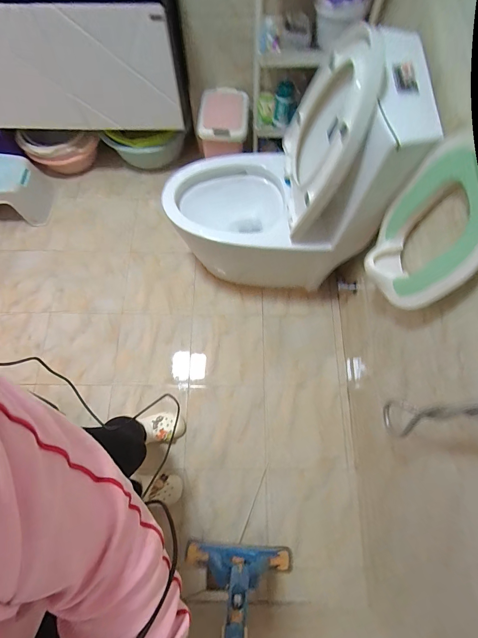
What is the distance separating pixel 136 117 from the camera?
52.03 inches

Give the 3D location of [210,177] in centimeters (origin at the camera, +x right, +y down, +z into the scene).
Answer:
(-10.4, -51.5, 113.9)

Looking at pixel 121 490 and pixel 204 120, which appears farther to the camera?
pixel 204 120

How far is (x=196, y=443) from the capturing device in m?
1.19

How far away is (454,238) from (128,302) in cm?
118.1

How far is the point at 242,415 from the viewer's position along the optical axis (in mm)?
1230

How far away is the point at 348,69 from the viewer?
2.385 ft

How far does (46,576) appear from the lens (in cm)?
21.3

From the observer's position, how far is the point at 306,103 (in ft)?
3.03

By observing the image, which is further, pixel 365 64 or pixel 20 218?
pixel 20 218

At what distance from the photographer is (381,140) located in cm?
64.8

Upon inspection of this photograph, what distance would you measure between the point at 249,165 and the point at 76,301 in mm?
904

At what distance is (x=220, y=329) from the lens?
4.401 feet

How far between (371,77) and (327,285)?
0.83 m

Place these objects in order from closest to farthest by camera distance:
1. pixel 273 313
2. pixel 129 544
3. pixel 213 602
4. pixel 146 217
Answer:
pixel 129 544 < pixel 213 602 < pixel 273 313 < pixel 146 217

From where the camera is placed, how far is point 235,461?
1173mm

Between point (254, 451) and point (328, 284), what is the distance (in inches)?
29.86

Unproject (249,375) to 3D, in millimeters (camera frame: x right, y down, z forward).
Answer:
(42, 230, 1270)

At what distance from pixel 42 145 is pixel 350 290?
1536mm

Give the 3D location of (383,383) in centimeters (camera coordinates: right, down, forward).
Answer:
(45.1, 20.1, 97.1)

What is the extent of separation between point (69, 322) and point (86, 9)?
3.504ft

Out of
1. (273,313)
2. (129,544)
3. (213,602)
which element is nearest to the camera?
(129,544)

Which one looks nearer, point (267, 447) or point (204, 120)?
point (267, 447)
